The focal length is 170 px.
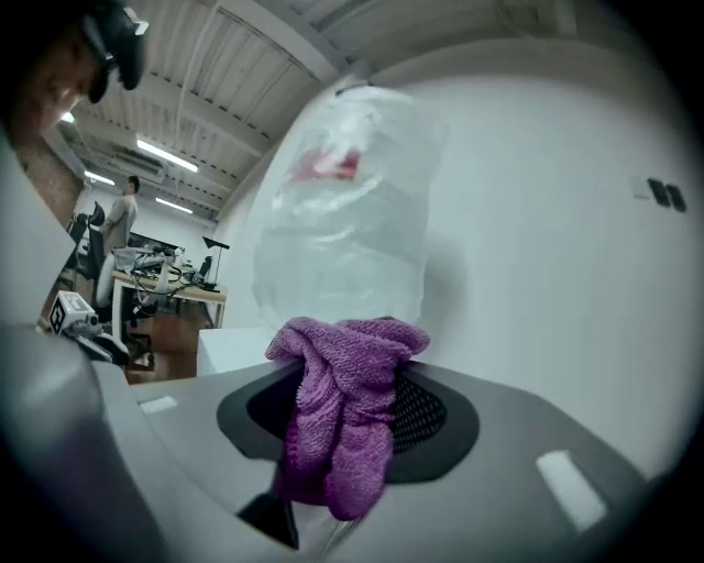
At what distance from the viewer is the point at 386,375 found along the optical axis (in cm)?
7.9

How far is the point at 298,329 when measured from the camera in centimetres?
9.5

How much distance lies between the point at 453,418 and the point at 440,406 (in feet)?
0.034

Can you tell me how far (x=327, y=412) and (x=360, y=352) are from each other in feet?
0.127

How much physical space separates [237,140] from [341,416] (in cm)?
308.2

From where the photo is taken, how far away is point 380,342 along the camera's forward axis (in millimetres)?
82

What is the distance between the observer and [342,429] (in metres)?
0.075

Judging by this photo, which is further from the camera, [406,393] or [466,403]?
[406,393]

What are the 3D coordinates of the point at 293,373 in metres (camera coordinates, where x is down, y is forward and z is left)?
(0.052, 0.080, 0.030)

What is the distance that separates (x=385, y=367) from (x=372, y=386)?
12mm

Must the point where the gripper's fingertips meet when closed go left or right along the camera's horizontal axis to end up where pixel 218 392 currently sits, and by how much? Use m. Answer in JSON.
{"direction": "left", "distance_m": 0.050}

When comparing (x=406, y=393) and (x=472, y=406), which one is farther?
(x=406, y=393)

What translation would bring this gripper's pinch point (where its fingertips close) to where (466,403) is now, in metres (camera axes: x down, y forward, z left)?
(-0.002, -0.058, -0.054)

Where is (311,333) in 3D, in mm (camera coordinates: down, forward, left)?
(32, 91, 21)

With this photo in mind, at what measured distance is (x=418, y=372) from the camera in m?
0.076

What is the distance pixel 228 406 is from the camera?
0.047 metres

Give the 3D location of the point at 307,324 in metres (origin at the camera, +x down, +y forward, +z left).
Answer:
(0.028, 0.094, 0.025)

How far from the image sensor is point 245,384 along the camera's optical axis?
0.062m

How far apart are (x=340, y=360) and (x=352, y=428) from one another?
0.141ft

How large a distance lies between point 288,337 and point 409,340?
7.2cm

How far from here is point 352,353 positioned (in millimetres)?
80

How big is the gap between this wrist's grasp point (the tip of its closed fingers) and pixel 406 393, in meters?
0.049

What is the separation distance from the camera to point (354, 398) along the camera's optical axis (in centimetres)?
7.6
